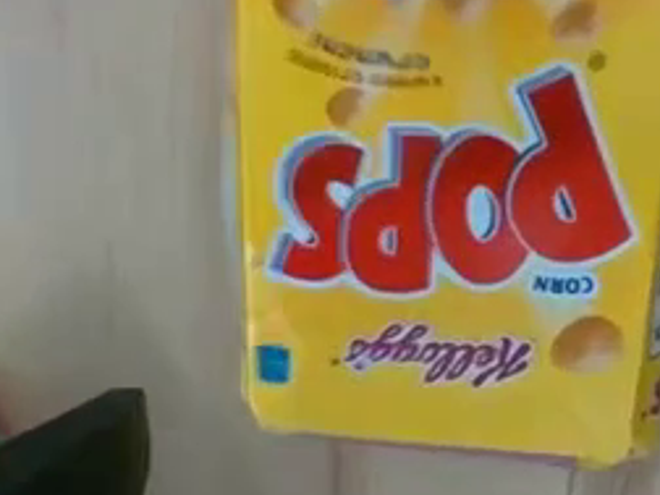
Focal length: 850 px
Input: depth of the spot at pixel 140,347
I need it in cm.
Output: 20.5 centimetres
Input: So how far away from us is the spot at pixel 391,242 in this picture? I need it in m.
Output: 0.145 metres
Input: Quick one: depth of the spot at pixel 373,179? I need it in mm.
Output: 143 millimetres
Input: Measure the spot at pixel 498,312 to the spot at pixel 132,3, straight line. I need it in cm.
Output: 10.4 centimetres
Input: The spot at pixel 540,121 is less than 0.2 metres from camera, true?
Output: Yep
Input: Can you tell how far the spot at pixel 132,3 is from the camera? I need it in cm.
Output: 18.7 centimetres
